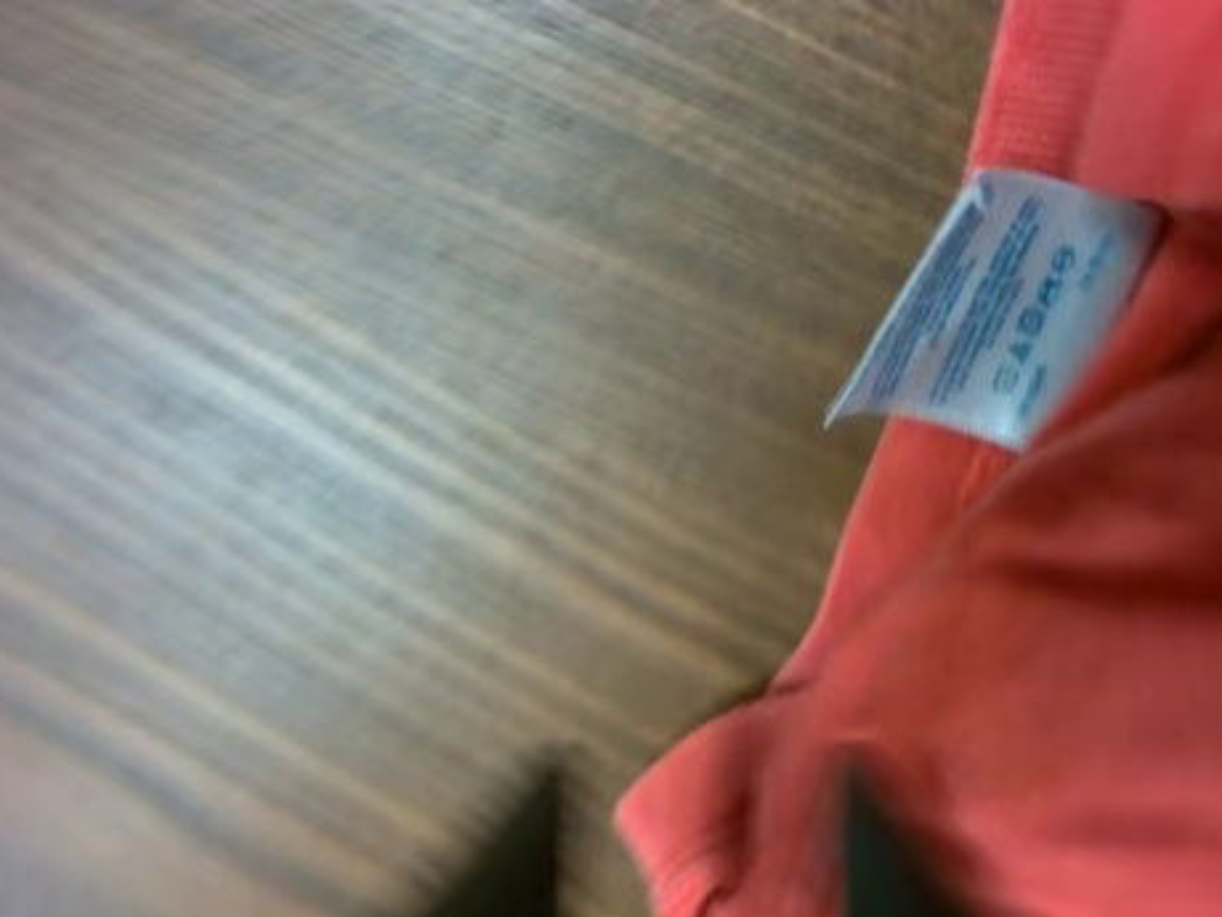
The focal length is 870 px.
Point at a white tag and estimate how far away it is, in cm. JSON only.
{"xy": [1021, 280], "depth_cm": 10.9}
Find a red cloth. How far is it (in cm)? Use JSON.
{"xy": [1170, 665], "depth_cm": 11.5}
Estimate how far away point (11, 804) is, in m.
0.182
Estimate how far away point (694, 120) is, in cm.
11.4
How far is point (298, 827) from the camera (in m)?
0.173
